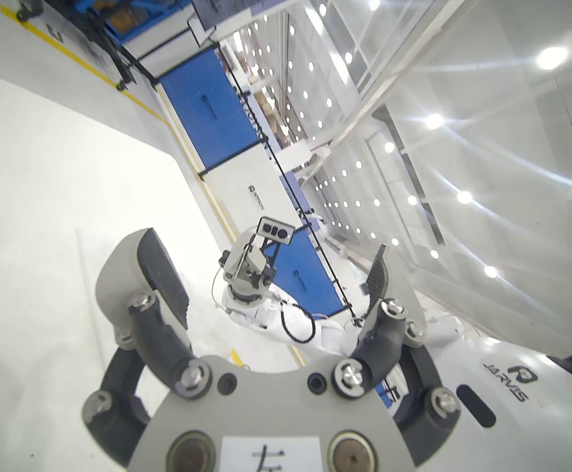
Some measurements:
[request] Of the two, the spot at x=237, y=103 and the spot at x=357, y=102, which one is farther back?
[reply] spot at x=357, y=102
[request] Does the spot at x=213, y=144 lie beyond 4.4 m of the camera?
[reply] Nope
[request] Depth estimate for the spot at x=392, y=31, please. Report lengths in metres.
[reply] 3.15
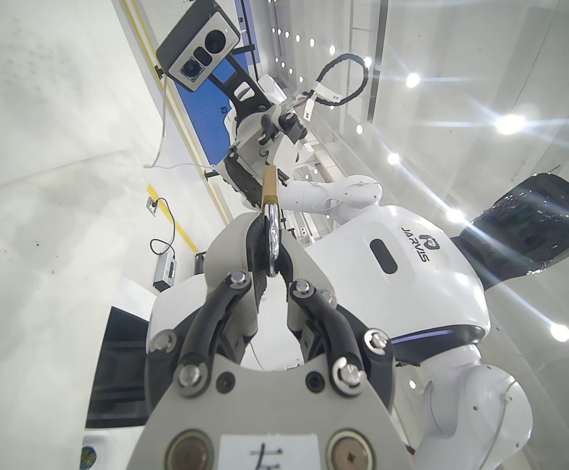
[request] Of the two, the spot at x=215, y=28 and the spot at x=306, y=262, which one is farther back?
[reply] spot at x=215, y=28
[request] Does the spot at x=426, y=227 lie beyond 0.26 m of the camera?
[reply] Yep
[request] Depth estimate for the spot at x=48, y=159, please. Report lengths in metres.
[reply] 0.21
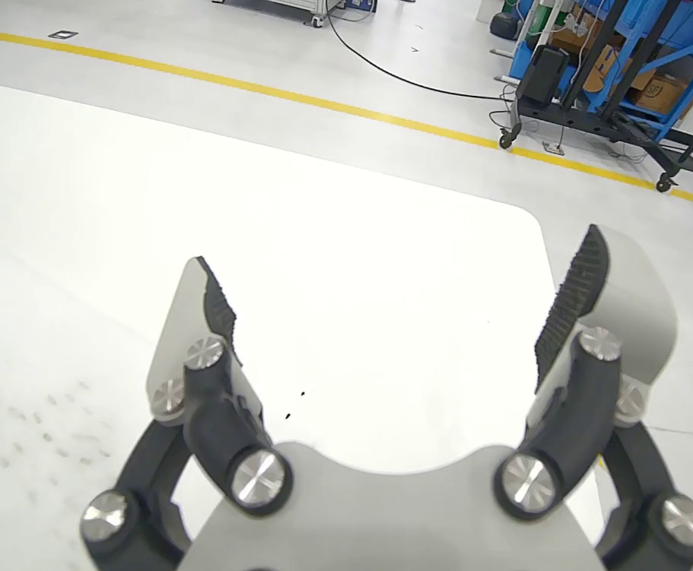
[request] Of the two, the spot at x=253, y=321 and the spot at x=585, y=437, which one is farther back?
[reply] spot at x=253, y=321
[request] Does the spot at x=624, y=191 lie beyond 4 m of the camera?
[reply] Nope
[request] Depth estimate for the spot at x=567, y=235, please. Report lengths in metres.
[reply] 1.45
